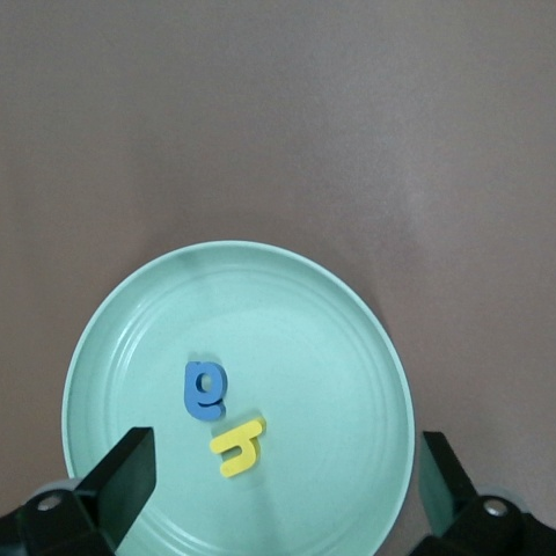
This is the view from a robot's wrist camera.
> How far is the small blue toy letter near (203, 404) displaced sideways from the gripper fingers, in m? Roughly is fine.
0.06 to the left
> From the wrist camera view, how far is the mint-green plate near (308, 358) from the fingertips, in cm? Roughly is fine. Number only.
10
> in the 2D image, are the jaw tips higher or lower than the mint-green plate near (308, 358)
lower
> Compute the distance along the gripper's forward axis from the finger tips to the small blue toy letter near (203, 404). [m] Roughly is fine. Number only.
0.10
